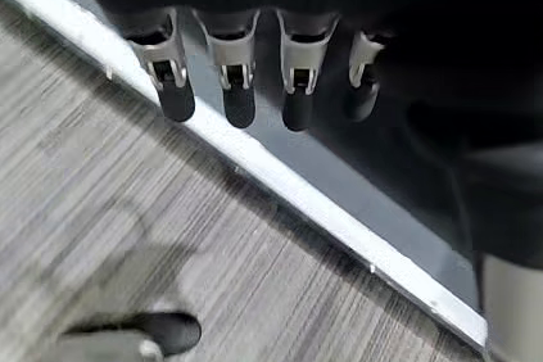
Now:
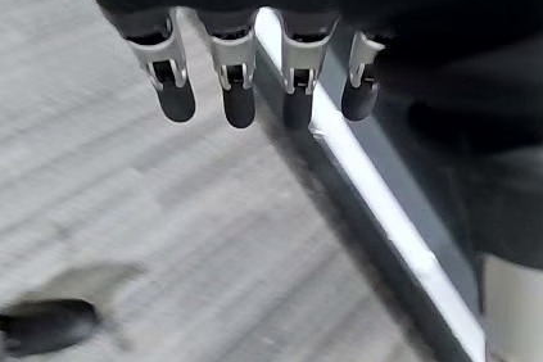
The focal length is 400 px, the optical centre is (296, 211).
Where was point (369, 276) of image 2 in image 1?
[377, 298]
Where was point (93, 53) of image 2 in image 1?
[15, 175]
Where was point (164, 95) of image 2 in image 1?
on the gripper
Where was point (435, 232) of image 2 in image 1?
[432, 250]
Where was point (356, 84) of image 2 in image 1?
on the gripper
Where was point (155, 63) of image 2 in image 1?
on the gripper
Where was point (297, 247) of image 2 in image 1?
[294, 298]
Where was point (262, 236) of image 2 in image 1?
[255, 301]
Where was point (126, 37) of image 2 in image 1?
on the gripper
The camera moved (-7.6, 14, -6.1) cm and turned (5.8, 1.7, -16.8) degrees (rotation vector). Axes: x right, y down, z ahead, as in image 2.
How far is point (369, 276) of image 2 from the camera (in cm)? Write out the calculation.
Same point in image 1: (377, 298)
Lens distortion: small
Corrected for the turn = (377, 298) rotated by (-5.8, -1.7, 16.8) degrees = (332, 359)
Disparity in y = 359 − 276 = 83 px
Pixels from centre = 359 − 211 = 148 px
Depth = (focal length × move down − pixels from centre × move ahead) ÷ disparity = (400 × 14 − 148 × (-6.1)) ÷ 83 = (5600 − (-902.8)) ÷ 83 = 6502.8 ÷ 83 = 78.3 cm
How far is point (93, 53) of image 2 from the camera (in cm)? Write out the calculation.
Same point in image 1: (15, 175)
Lens distortion: small
Corrected for the turn = (15, 175) rotated by (-5.8, -1.7, 16.8) degrees = (18, 133)
Disparity in y = 133 − 53 = 80 px
Pixels from centre = 133 − 211 = -78 px
Depth = (focal length × move down − pixels from centre × move ahead) ÷ disparity = (400 × 14 − (-78) × (-6.1)) ÷ 80 = (5600 − 475.8) ÷ 80 = 5124.2 ÷ 80 = 64.1 cm
